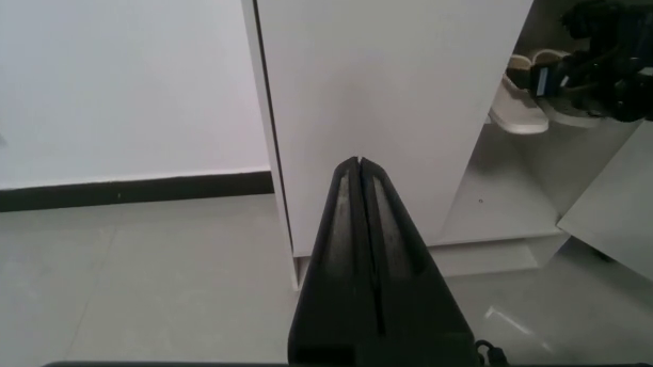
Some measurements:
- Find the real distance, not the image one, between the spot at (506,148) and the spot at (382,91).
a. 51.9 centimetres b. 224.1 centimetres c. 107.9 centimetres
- a.
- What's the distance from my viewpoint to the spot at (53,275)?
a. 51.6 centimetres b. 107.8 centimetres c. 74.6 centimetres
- c.
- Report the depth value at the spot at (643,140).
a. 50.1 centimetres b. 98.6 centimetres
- a.
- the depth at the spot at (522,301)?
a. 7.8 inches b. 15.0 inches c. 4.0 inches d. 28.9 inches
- d.
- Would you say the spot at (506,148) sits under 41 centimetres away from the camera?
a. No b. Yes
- a.
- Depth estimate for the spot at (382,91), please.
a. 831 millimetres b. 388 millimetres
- b.
